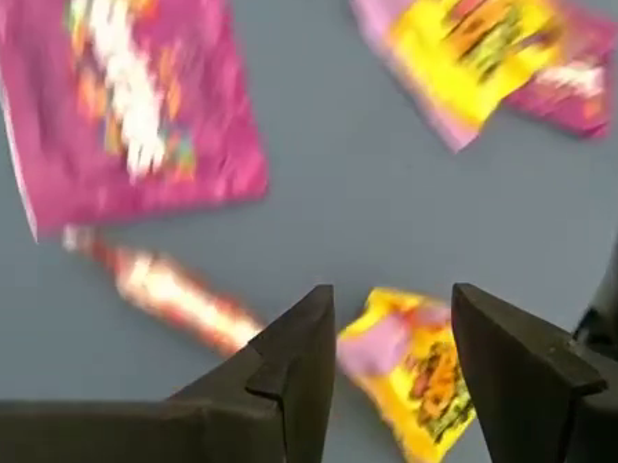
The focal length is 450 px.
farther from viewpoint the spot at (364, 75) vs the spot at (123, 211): spot at (364, 75)
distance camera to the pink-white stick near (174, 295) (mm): 142
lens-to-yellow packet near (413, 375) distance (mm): 154
